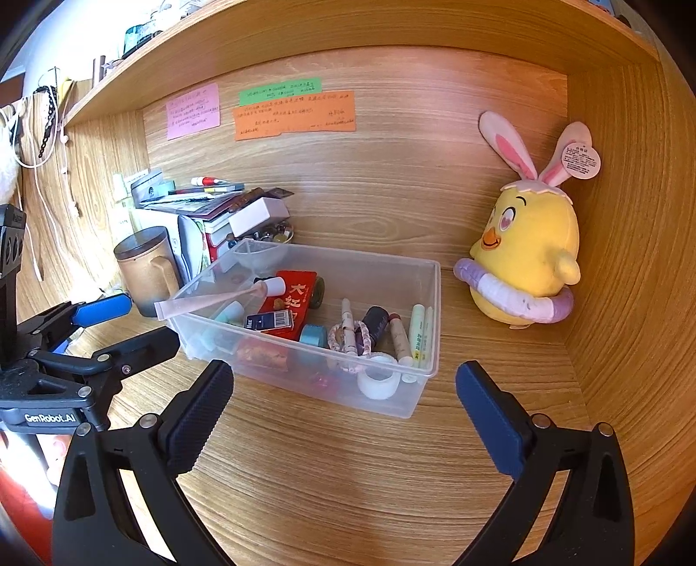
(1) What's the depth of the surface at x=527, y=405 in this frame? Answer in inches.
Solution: About 7.8 in.
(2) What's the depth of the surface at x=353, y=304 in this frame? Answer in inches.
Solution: About 13.6 in.
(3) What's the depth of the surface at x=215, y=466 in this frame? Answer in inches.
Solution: About 6.7 in.
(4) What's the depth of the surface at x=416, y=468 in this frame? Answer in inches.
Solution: About 6.7 in.
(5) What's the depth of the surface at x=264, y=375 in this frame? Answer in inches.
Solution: About 9.3 in.
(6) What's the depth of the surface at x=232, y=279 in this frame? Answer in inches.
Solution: About 13.0 in.
